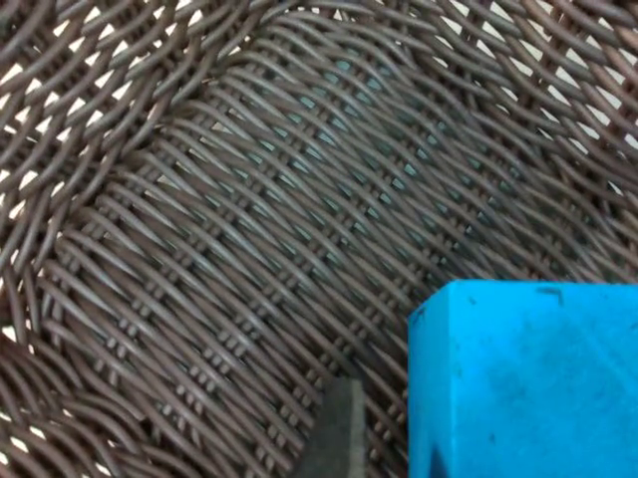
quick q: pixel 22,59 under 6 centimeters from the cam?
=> No
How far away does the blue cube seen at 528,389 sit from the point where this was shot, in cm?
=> 10.3 centimeters
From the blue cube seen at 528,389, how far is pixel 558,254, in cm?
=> 6.6 centimeters
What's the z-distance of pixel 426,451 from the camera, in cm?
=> 12.4 centimeters
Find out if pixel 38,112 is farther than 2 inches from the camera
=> Yes
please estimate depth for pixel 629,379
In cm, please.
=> 10.4 centimeters
